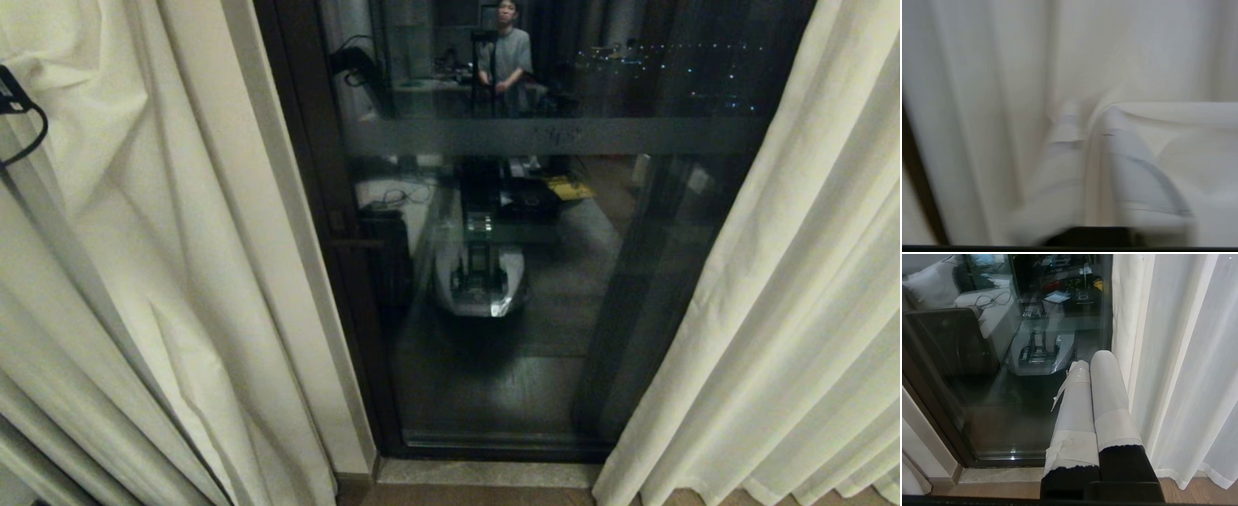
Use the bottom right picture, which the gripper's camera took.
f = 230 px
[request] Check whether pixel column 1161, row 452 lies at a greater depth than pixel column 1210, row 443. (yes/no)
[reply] yes
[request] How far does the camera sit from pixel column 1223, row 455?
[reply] 1040 millimeters
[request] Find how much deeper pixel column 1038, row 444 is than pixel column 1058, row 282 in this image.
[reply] 543 millimeters
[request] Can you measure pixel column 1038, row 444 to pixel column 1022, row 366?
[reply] 517 millimeters
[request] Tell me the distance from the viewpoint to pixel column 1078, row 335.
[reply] 772 millimeters
